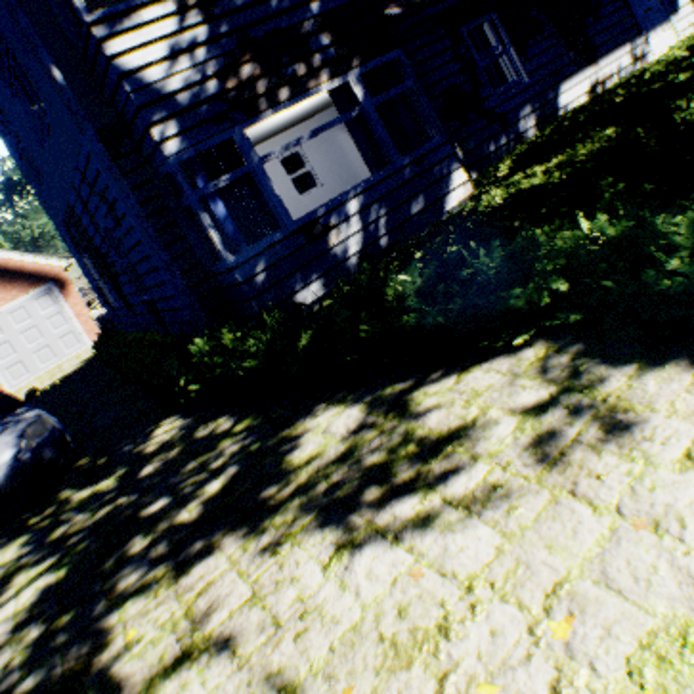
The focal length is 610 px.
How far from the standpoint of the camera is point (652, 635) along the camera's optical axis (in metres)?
2.67

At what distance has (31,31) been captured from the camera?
7.54 m

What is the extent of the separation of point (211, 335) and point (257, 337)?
3.36 ft

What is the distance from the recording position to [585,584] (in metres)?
2.99

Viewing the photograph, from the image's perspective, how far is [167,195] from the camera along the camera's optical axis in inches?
334

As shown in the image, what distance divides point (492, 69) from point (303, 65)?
5.09m

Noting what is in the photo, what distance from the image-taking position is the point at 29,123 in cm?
1119

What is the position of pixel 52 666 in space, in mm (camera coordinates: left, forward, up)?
(1973, 4460, -2083)

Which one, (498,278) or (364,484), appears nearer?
(364,484)

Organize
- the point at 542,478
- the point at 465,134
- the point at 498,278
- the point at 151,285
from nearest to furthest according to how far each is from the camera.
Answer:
1. the point at 542,478
2. the point at 498,278
3. the point at 151,285
4. the point at 465,134

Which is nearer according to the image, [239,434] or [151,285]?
[239,434]

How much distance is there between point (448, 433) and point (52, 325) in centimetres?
2390

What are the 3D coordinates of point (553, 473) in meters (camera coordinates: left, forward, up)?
(-1.17, 3.67, -0.69)

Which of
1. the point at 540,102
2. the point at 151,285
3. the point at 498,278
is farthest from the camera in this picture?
the point at 540,102

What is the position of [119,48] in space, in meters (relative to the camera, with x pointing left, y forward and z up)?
(2.86, 7.12, 3.74)

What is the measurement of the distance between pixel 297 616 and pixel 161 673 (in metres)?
0.86

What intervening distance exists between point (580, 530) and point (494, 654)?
75 centimetres

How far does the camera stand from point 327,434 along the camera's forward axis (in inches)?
215

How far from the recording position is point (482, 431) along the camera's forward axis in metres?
4.32

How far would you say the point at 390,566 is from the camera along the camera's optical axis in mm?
3652

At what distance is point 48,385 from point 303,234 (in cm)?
1711

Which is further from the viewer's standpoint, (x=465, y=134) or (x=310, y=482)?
(x=465, y=134)

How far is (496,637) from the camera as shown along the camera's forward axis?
9.79ft
